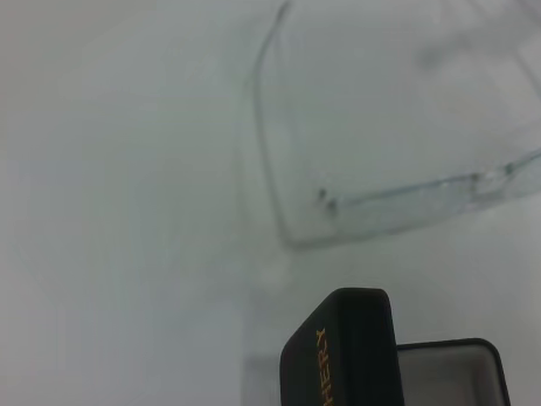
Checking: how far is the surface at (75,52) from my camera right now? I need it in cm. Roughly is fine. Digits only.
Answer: 40
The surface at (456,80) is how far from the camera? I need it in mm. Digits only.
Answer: 370
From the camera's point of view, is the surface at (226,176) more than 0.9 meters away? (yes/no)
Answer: No
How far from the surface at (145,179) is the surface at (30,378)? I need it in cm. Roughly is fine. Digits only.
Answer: 11
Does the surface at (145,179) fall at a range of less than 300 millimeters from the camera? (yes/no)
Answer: No
